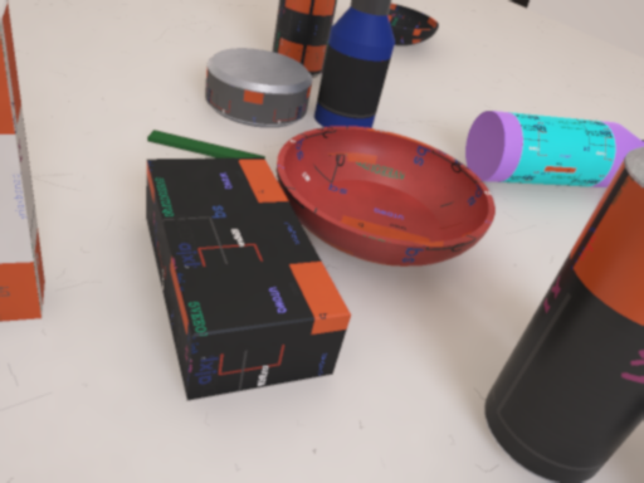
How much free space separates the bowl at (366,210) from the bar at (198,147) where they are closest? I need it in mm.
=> about 32 mm
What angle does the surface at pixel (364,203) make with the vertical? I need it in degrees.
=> about 90 deg
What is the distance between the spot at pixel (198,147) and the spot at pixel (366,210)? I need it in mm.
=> about 126 mm
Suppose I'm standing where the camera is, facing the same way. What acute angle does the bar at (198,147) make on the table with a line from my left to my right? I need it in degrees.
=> about 8 deg
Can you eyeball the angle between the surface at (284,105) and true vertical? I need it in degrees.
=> about 0 deg
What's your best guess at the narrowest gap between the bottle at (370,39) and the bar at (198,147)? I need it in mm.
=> about 84 mm
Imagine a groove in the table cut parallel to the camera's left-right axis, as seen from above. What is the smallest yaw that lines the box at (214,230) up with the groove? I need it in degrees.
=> about 69 deg
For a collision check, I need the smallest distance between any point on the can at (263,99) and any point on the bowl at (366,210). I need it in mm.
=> about 64 mm
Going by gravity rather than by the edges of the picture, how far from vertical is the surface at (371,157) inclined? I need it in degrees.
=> about 38 deg
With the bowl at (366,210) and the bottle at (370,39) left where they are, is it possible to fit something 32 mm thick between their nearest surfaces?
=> yes
